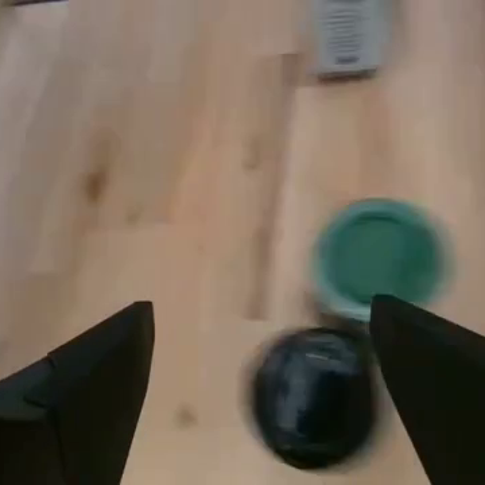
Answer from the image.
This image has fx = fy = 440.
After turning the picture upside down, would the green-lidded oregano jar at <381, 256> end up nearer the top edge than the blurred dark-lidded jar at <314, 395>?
No
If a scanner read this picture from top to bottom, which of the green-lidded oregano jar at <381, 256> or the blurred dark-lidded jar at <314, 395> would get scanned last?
The blurred dark-lidded jar
